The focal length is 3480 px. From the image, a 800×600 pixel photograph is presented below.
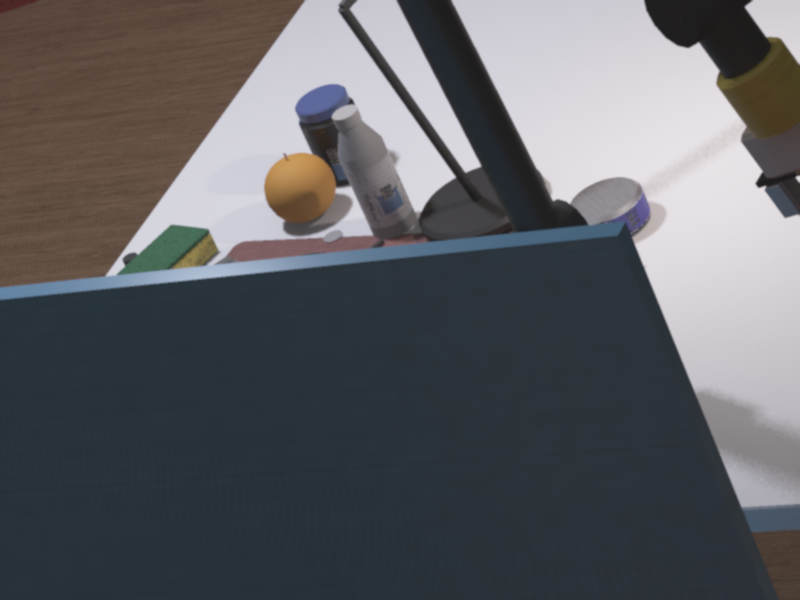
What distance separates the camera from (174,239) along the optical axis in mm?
3977

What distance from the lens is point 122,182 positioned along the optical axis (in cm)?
619.6

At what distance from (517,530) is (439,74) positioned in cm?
46.3

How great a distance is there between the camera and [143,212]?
6065mm

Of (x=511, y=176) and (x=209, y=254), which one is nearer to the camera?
(x=511, y=176)

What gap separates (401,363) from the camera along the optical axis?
3.003 m

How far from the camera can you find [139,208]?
239.54 inches

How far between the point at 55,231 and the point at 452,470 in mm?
3154

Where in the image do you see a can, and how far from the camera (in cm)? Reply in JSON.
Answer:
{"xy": [614, 203], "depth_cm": 366.0}

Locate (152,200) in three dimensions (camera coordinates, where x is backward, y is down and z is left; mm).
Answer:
(-6091, -174, 434)

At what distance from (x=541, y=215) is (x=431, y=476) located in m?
0.358

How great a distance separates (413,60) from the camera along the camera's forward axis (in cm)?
420.5

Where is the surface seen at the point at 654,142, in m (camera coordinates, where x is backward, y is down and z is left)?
(-3.812, -0.173, -0.279)

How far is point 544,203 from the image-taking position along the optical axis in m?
3.321

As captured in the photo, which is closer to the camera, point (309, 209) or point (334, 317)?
point (334, 317)

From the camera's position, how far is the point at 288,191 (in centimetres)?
391.5

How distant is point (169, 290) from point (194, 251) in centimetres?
90.1
